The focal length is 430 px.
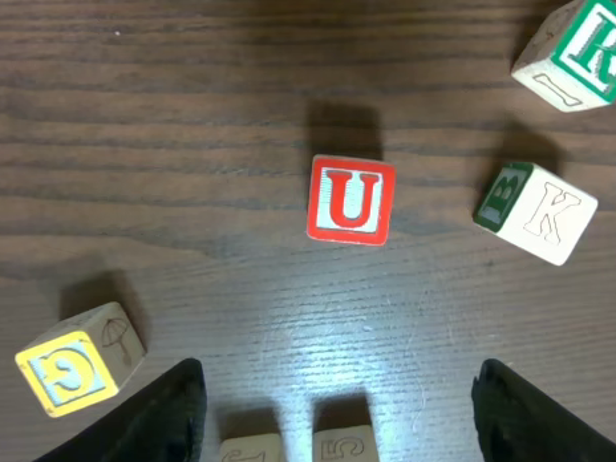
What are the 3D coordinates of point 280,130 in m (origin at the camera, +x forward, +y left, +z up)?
(0.182, 0.011, 0.042)

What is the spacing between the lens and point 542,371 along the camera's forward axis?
7.98 inches

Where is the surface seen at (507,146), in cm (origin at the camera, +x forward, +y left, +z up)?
(18.1, -8.7, 3.7)

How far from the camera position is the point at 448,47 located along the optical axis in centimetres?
17.3

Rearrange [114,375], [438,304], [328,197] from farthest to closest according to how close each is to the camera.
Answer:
[438,304]
[114,375]
[328,197]

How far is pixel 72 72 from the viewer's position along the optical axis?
0.18m

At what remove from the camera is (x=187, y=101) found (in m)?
0.18

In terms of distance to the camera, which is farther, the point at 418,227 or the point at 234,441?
the point at 234,441

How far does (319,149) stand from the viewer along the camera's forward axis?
183 millimetres

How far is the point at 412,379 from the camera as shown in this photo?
0.20m

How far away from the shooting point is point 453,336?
200 mm

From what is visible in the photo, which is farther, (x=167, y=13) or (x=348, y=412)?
(x=348, y=412)

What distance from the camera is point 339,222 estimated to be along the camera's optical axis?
0.510 ft

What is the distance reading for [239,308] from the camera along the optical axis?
19.9cm

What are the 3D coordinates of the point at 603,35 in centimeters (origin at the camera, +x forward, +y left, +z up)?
(14.3, -10.3, 6.8)

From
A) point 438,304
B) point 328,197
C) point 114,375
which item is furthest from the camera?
point 438,304

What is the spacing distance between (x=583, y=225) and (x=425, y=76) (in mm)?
86

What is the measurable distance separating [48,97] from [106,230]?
5.8 centimetres

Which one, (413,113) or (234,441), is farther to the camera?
(234,441)

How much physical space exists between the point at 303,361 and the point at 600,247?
14.8 cm

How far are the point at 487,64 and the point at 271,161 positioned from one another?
0.10 m

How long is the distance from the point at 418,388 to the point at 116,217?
160 mm

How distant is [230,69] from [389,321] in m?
0.13
